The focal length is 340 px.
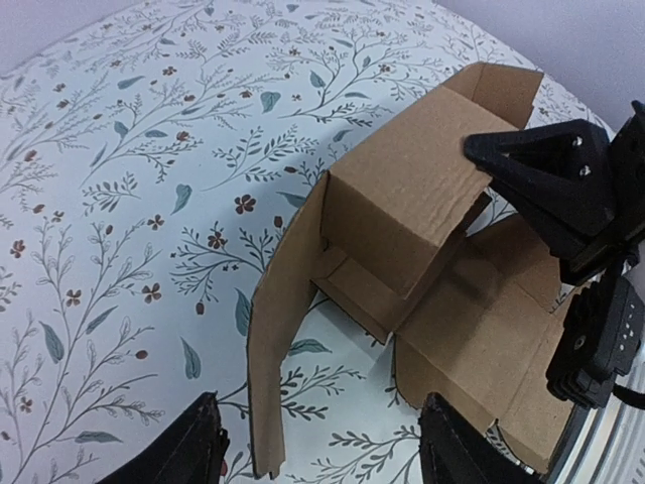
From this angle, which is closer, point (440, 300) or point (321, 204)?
point (321, 204)

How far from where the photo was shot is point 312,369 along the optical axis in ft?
0.660

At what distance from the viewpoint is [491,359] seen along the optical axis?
0.705ft

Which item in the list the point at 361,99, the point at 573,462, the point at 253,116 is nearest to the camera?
the point at 573,462

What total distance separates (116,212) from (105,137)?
0.090m

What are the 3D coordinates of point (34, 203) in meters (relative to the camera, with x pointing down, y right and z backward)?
(-0.029, -0.247, -0.226)

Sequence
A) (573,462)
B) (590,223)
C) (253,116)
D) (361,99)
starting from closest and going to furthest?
(590,223) < (573,462) < (253,116) < (361,99)

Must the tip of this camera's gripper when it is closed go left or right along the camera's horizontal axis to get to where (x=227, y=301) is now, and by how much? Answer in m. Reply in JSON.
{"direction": "left", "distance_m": 0.060}

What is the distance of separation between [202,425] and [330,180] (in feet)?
0.362

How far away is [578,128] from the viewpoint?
0.142 meters

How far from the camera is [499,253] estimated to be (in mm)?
242

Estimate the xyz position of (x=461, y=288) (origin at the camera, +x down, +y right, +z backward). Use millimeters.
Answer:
(38, 104, -236)

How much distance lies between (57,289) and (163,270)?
3.42 inches

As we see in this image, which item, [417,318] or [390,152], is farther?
[417,318]

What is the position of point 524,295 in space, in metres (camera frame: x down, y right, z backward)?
(0.047, 0.164, -0.240)

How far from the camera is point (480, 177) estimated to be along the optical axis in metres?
0.148

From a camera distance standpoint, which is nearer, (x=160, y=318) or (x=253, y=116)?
(x=160, y=318)

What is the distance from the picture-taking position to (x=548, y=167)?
162 millimetres

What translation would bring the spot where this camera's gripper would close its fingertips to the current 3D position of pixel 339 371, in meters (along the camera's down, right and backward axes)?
(0.031, 0.012, -0.110)

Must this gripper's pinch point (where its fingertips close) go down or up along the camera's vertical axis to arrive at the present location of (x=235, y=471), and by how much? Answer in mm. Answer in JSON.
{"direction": "down", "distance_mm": 84}

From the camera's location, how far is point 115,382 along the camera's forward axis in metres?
0.178

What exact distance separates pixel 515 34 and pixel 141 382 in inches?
28.42

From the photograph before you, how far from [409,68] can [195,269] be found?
1.095 ft

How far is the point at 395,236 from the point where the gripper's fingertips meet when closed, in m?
0.077

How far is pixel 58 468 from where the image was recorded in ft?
0.463

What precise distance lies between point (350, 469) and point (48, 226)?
28.3 centimetres

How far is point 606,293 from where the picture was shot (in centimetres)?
10.8
